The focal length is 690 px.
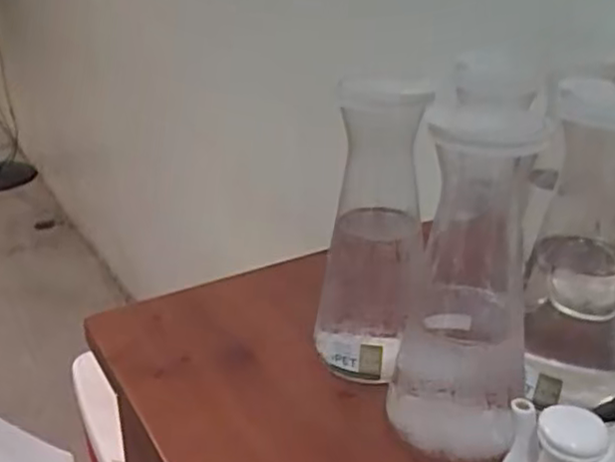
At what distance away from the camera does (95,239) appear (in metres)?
2.649

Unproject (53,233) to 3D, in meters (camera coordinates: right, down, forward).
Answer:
(-0.970, 0.011, 2.619)

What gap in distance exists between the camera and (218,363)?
0.590 metres

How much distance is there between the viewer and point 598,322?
60.3cm

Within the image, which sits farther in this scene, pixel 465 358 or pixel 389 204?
pixel 389 204

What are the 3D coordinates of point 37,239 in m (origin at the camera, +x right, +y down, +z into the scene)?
(-0.972, 0.032, 2.469)

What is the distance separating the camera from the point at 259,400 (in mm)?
559

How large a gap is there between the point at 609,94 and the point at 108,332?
0.455 metres

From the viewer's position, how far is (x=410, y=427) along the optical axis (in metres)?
0.544

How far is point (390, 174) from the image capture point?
1.776 feet

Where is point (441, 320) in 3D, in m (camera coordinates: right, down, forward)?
(0.099, 0.066, 0.507)

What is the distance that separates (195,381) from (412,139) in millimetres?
262

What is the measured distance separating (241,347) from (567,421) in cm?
29.8

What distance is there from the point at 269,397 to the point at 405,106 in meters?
0.258

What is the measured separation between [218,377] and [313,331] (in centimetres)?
9.1

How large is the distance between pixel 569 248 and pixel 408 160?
0.155 meters

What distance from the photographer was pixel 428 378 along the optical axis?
53.7cm

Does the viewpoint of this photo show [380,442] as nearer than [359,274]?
Yes

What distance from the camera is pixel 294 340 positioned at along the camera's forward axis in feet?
1.974

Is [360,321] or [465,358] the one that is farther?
[360,321]

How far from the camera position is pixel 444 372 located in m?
0.528
